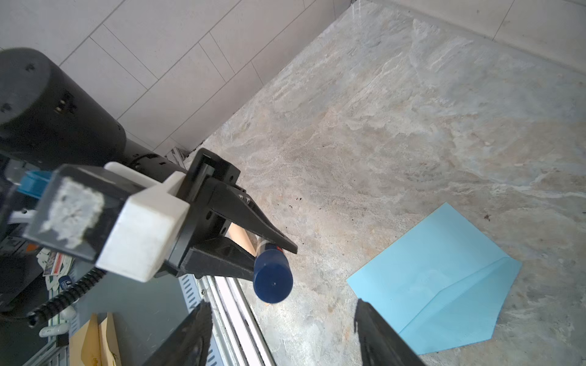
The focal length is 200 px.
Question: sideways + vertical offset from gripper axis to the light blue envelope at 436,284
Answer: 253 millimetres right; 179 millimetres down

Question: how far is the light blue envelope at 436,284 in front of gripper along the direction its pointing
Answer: 173 millimetres

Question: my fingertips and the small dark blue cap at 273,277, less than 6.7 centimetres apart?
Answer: yes

